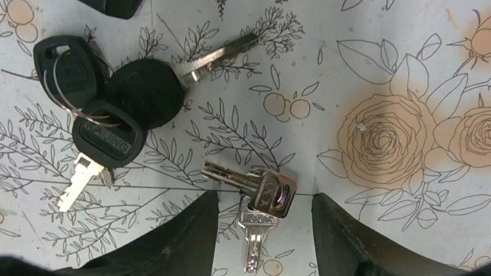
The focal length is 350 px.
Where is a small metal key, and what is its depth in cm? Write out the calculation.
Location: (264, 184)
Endpoints: (203, 167), (291, 200)
Size in the image = √((291 - 203)² + (200 - 167)²) = 94 px
Physical size ≈ 4.0 cm
Distance = focal length × physical size / size in the image = 350 × 4.0 / 94 = 14.9 cm
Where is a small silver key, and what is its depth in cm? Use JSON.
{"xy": [257, 222], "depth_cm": 15.5}
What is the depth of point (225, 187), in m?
0.151
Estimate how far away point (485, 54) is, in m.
0.132
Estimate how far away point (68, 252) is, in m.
0.163
